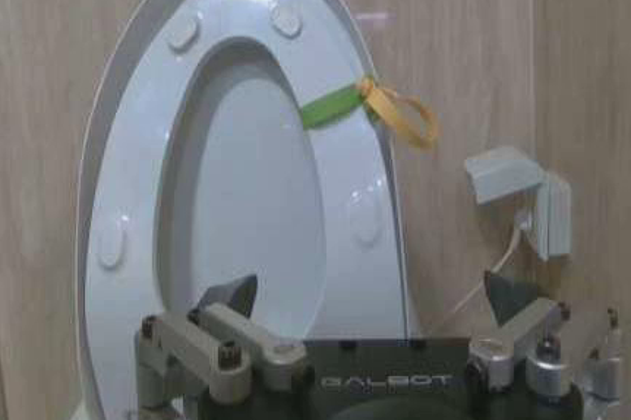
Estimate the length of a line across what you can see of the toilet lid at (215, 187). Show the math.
Real size: about 37.2 cm
Opposite edges: (78, 202), (393, 168)
Apparent size = sqrt((393 - 78)^2 + (202 - 168)^2) = 317 px
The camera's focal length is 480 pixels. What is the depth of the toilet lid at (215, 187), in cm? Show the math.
Depth = focal length * real size / apparent size = 480 * 37.2 / 317 = 56.3 cm
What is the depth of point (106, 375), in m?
0.557
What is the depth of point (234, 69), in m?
0.616
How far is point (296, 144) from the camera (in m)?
0.617
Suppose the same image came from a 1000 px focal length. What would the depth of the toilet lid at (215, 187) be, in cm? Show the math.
Depth = focal length * real size / apparent size = 1000 * 37.2 / 317 = 117.4 cm
